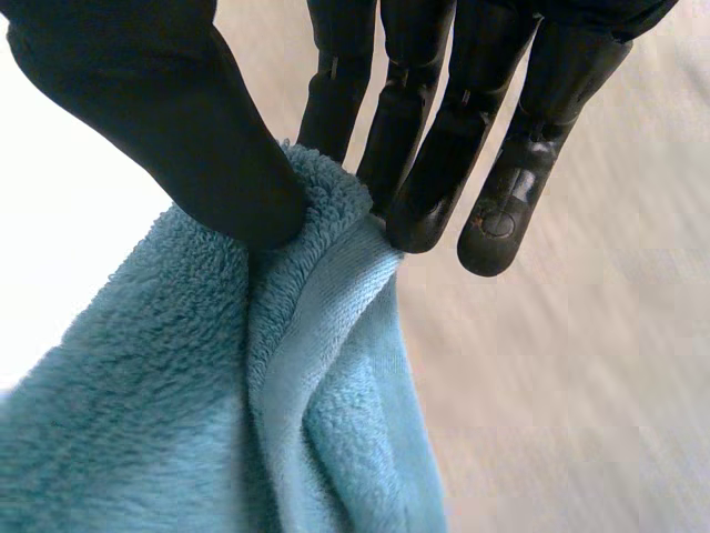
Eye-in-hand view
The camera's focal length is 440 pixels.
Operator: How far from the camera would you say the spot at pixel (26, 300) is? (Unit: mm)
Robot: Approximately 412 millimetres.
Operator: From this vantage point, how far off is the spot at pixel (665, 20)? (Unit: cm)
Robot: It's 46.9 centimetres away.
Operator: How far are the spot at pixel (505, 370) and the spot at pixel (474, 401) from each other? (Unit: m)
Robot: Approximately 0.056 metres.
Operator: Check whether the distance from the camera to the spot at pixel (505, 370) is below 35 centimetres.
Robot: no
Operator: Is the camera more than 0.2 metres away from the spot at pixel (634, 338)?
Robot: yes
